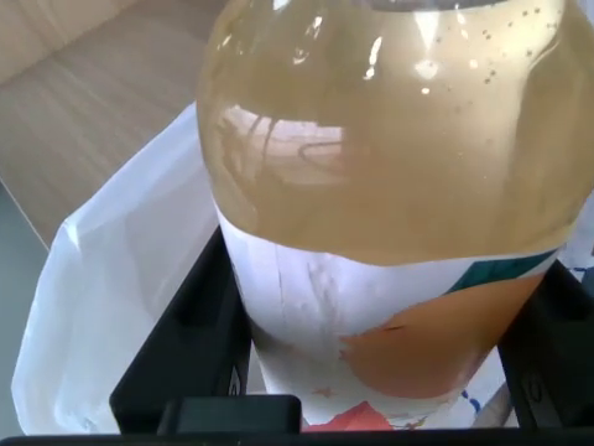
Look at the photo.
Query: In this image, is the bag at pixel 119,273 over 0.1 metres away from the camera?
Result: yes
Query: how far away is point 47,399 from the camera in this shot
Round it. Tell me briefly.
Result: The range from the camera to point 47,399 is 0.19 metres.
Query: Which has the larger distance to the camera, point 585,408 or point 55,311? Tell me briefly.
Result: Between point 585,408 and point 55,311, the greater distance from the camera belongs to point 55,311.
